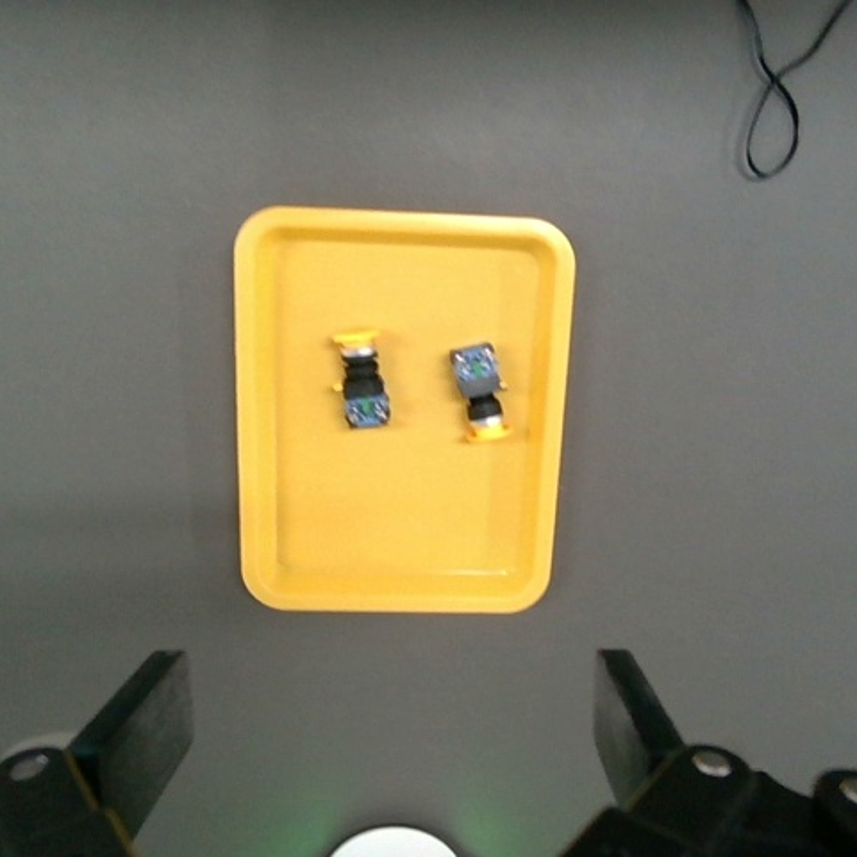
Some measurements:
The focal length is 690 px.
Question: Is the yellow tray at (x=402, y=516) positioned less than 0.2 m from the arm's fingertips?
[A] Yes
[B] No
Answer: B

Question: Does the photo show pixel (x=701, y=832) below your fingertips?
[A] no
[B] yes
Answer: B

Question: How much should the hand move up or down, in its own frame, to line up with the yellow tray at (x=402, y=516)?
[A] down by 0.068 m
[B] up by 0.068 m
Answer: A

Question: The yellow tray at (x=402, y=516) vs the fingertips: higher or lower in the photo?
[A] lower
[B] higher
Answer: B

